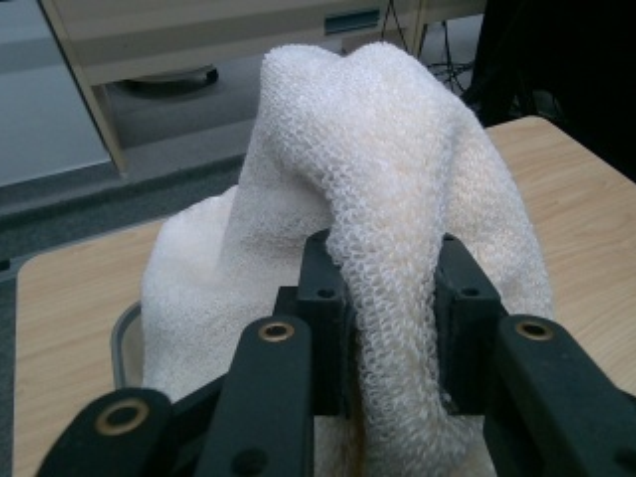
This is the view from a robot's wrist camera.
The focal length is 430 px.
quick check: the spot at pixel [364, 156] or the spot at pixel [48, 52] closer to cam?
The spot at pixel [364, 156], it seems.
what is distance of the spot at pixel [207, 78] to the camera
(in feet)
Looks like 6.4 ft.
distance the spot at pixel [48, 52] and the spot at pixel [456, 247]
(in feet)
4.7 ft
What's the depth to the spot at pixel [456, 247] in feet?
I'd say 0.3 ft.
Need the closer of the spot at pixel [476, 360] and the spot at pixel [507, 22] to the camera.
I'd say the spot at pixel [476, 360].
